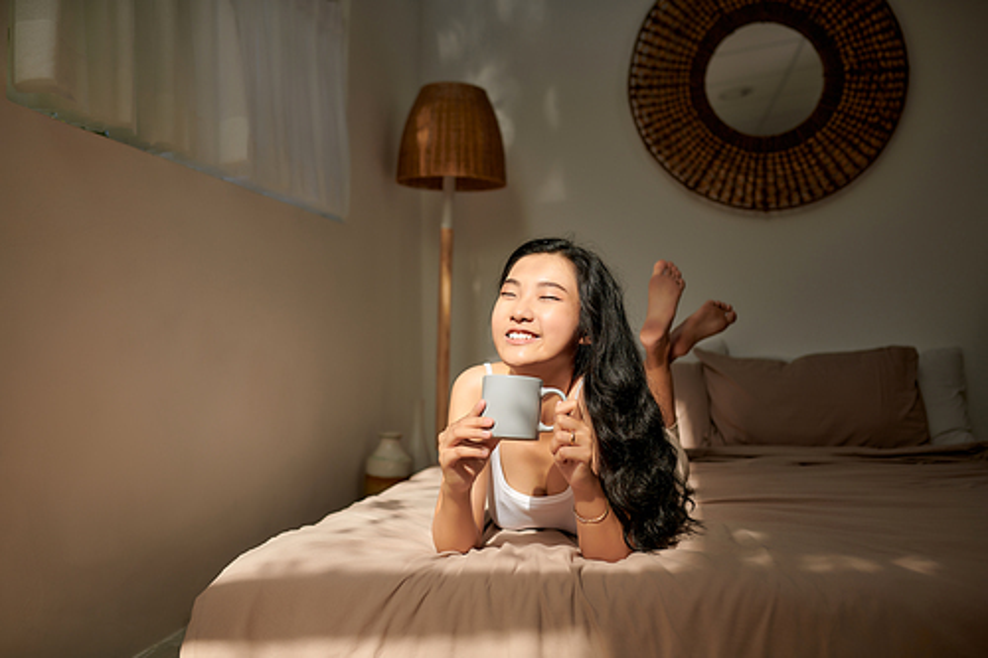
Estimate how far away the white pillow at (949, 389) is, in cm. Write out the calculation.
Edge pixels: (937, 348), (951, 444)
Physical size ≈ 34.9 cm
Apparent size = √((951 − 937)² + (444 − 348)²) = 97 px
Focal length ≈ 690 px
Depth = focal length × physical size ÷ apparent size = 690 × 34.9 ÷ 97 = 248.3 cm
